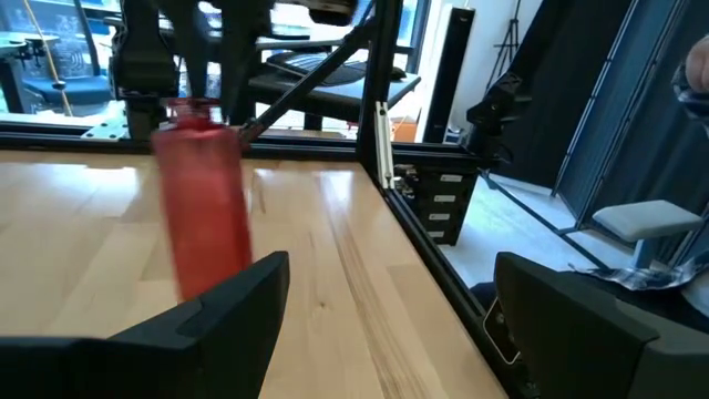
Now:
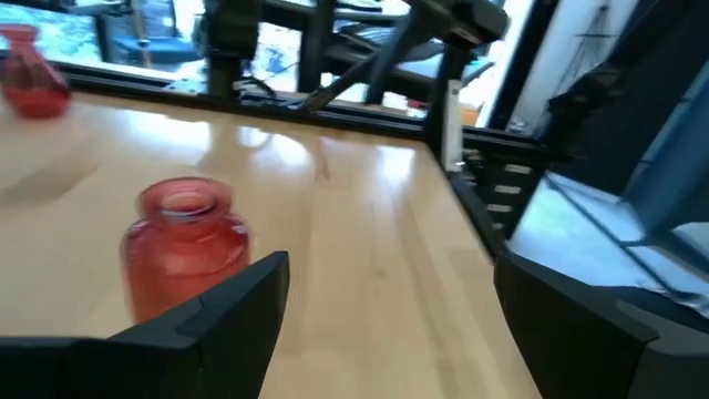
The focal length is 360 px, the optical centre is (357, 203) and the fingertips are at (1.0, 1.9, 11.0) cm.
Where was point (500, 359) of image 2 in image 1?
[443, 370]
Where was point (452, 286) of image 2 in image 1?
[394, 305]
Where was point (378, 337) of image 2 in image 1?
[323, 368]
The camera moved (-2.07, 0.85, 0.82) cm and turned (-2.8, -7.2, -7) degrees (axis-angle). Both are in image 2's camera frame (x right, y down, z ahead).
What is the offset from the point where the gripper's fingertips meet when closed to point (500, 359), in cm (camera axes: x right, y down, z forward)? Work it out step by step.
In image 1: (443, 370)
Lens distortion: small
Without the rotation = (443, 370) rotated by (2.8, 7.2, 7) degrees = (469, 367)
Parallax in x = 469 - 500 = -31 px
Pixels from centre = 469 - 357 = 112 px
Depth = (focal length * move right - pixels from centre * move ahead) / parallax = (360 * (-2.07) - 112 * 0.82) / (-31) = (-745.2 - 91.84) / (-31) = -837.04 / (-31) = 27.0 cm
Right of the camera: about 10.8 cm
Down from the camera: about 11.9 cm
From the fingertips = (right, down, depth) - fingertips = (10.8, 11.9, 27.0) - (1.0, 1.9, 11.0) = (9.8, 10.0, 16.0) cm
Between the fingers? no
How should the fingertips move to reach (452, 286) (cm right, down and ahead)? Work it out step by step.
In image 1: (394, 305)
Lens distortion: small
Without the rotation = (394, 305) rotated by (2.8, 7.2, 7) degrees = (428, 295)
Parallax in x = 428 - 452 = -24 px
Pixels from centre = 428 - 357 = 71 px
Depth = (focal length * move right - pixels from centre * move ahead) / parallax = (360 * (-2.07) - 71 * 0.82) / (-24) = (-745.2 - 58.22) / (-24) = -803.42 / (-24) = 33.5 cm
Right of the camera = (x - centre x) * depth / focal length = (452 - 357) * 33.5 / 360 = 8.8 cm
Down from the camera = (y - centre y) * depth / focal length = (286 - 203) * 33.5 / 360 = 7.7 cm
From the fingertips = (right, down, depth) - fingertips = (8.8, 7.7, 33.5) - (1.0, 1.9, 11.0) = (7.8, 5.8, 22.5) cm
Between the fingers? no
